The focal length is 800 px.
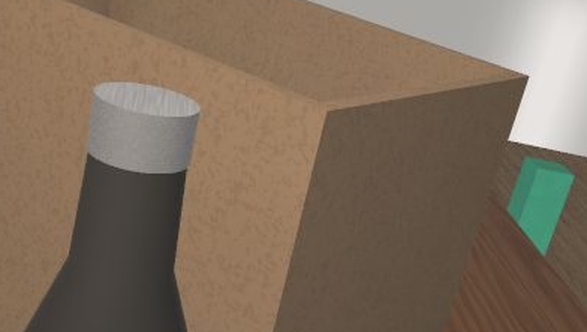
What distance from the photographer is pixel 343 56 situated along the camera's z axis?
59.3 centimetres

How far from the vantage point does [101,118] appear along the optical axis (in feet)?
0.737

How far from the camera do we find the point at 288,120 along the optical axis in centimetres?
32.4

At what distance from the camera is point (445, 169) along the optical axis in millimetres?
455

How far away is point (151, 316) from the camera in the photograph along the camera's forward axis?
0.242m

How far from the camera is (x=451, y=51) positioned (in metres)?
0.545
